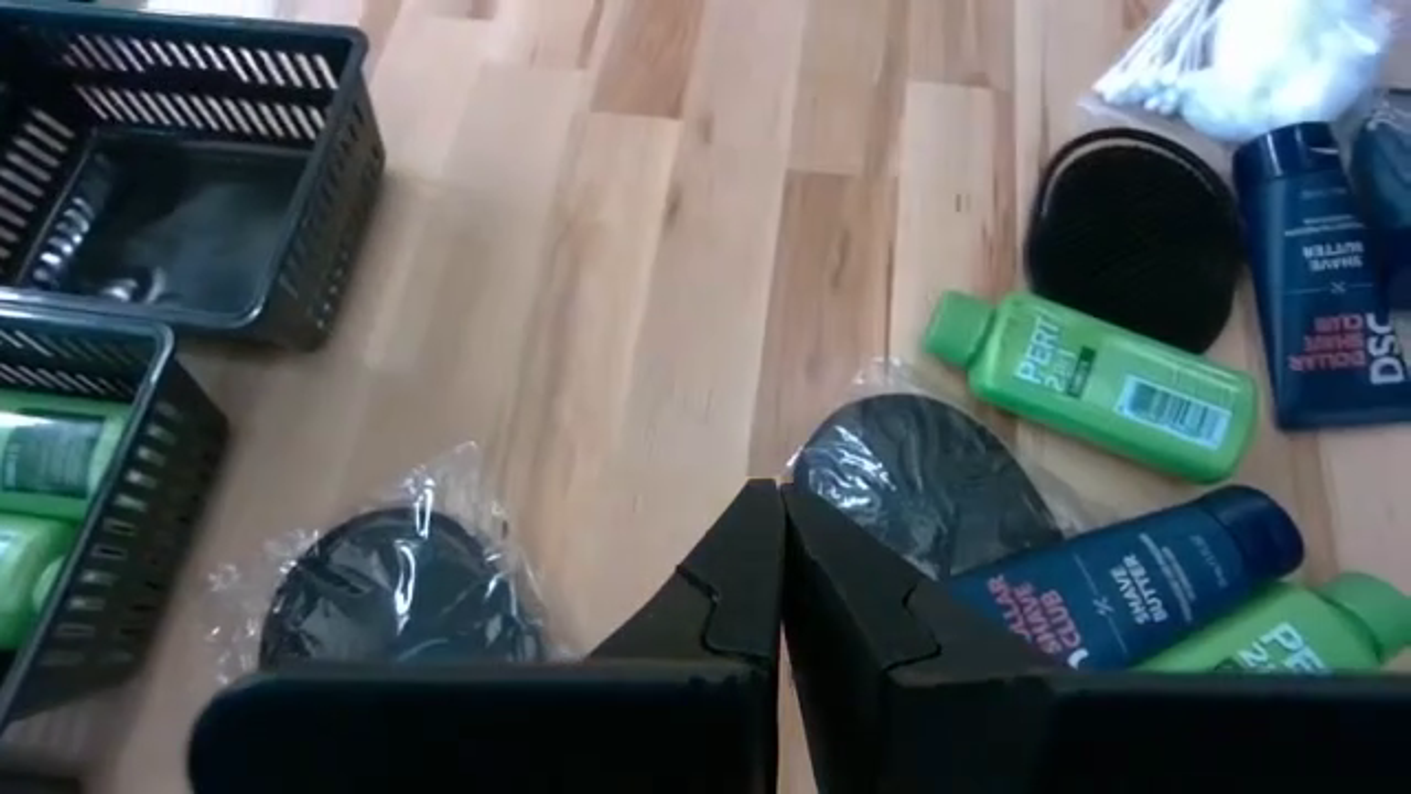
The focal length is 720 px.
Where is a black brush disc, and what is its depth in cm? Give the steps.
Location: (1134, 245)
Endpoints: (1037, 194), (1240, 268)
Apparent size = sqrt((1240 - 1037)**2 + (268 - 194)**2) = 216 px
Real size ~ 7.5 cm
Depth = focal length * real size / apparent size = 720 * 7.5 / 216 = 25.0 cm
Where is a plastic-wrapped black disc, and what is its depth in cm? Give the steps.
Location: (400, 594)
Endpoints: (279, 588), (514, 582)
Apparent size = sqrt((514 - 279)**2 + (588 - 582)**2) = 235 px
Real size ~ 7.4 cm
Depth = focal length * real size / apparent size = 720 * 7.4 / 235 = 22.7 cm
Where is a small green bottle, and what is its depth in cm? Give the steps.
Location: (60, 431)
Endpoints: (49, 518), (65, 397)
Apparent size = sqrt((65 - 49)**2 + (518 - 397)**2) = 122 px
Real size ~ 3.8 cm
Depth = focal length * real size / apparent size = 720 * 3.8 / 122 = 22.4 cm
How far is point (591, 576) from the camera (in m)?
0.227
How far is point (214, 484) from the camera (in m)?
0.241
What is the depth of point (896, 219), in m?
0.269
